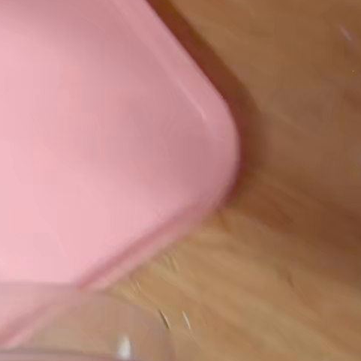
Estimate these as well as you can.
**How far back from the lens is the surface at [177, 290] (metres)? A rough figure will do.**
Somewhere near 0.22 m.

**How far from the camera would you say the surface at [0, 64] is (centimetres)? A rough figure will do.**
Depth: 23 cm.

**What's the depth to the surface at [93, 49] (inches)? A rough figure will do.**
9 in from the camera.

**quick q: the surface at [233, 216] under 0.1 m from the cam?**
No

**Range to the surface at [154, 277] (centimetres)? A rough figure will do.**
22 cm from the camera.

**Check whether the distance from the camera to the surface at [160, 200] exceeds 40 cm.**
No

